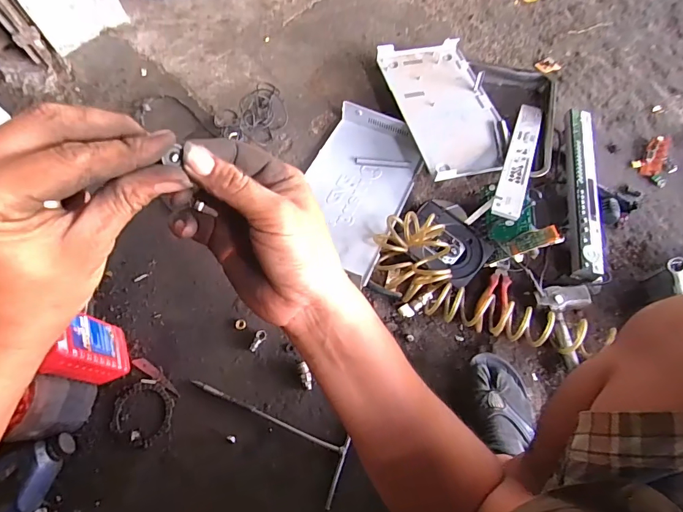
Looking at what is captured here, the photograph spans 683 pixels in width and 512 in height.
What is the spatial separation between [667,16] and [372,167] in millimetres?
1002

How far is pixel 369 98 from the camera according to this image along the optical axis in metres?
1.06

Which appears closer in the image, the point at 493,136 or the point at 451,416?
the point at 451,416

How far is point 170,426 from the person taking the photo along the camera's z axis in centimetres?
75.2

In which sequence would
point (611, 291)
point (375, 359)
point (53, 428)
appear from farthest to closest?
point (611, 291) > point (53, 428) > point (375, 359)

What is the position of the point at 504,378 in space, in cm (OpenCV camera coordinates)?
(28.4, 21.3, 69.5)

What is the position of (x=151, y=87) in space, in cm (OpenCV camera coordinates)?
(-48.6, -43.2, 105.7)

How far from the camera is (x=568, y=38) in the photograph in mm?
1122

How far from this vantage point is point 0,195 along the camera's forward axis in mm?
185

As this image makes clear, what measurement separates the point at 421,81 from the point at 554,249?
0.51m

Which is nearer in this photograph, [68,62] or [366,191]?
[366,191]

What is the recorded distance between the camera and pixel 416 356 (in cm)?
78.3

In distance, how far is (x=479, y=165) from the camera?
2.934 ft

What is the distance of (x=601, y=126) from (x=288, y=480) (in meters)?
1.07

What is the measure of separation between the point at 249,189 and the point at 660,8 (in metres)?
1.49

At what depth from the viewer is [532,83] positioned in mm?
1008

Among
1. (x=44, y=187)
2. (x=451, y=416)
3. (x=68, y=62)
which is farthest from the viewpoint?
(x=68, y=62)

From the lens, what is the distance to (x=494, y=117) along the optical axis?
3.142 ft

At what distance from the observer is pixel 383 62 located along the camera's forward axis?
1030 millimetres

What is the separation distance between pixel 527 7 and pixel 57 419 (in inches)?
60.31

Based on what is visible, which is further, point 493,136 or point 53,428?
point 493,136

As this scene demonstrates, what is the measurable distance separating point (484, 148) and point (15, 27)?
3.880 feet

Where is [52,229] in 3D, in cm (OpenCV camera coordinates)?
(-14.6, -1.3, 21.0)
